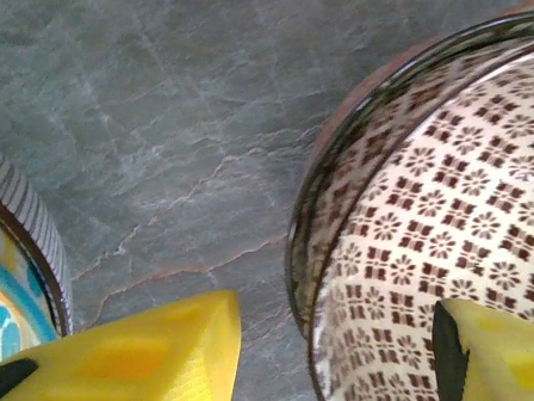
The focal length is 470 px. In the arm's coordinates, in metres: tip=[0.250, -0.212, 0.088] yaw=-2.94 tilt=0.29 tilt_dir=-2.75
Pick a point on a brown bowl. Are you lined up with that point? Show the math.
Brown bowl: at (527, 210)
Going straight down, the gripper lands at: (274, 170)
Gap right in the image: about 0.079 m
Gap up in the image: about -0.012 m
Image right, in the arm's axes = (cos(yaw), sin(yaw)) = (cos(-2.94), sin(-2.94)) = (-0.980, -0.200)
Image up, in the arm's axes = (-sin(yaw), cos(yaw)) = (0.200, -0.980)
Move = gap right * image right + gap up * image up = 0.079 * (-0.980, -0.200) + (-0.012) * (0.200, -0.980) = (-0.080, -0.004) m
Target = tip + move = (0.250, -0.212) + (-0.080, -0.004) = (0.170, -0.216) m
Length of the move = sqrt((-0.080)^2 + (-0.004)^2) = 0.080 m
Lined up (within 0.02 m)? 0.080 >= 0.02, so no
